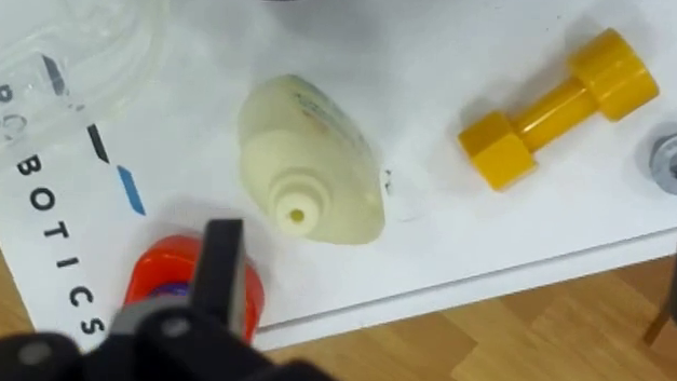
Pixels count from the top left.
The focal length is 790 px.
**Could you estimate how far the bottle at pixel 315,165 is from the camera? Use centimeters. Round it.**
23 cm

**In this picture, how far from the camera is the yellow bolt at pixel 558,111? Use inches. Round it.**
11 in

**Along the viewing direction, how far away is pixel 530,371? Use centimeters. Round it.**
47 cm

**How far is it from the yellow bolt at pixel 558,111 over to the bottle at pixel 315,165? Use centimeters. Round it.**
10 cm

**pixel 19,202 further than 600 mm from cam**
no

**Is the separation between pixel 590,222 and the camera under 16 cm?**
no

